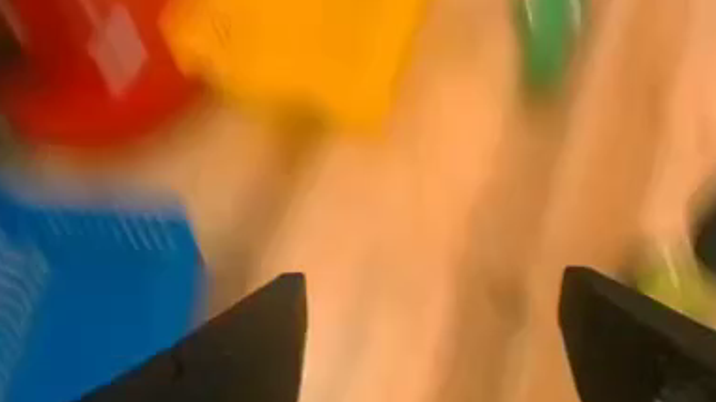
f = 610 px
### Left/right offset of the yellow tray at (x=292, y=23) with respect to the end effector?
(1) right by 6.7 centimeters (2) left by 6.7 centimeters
(2)

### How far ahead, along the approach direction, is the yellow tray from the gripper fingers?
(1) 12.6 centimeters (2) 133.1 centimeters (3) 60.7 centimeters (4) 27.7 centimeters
(4)

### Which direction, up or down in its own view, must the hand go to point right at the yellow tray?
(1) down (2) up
(2)

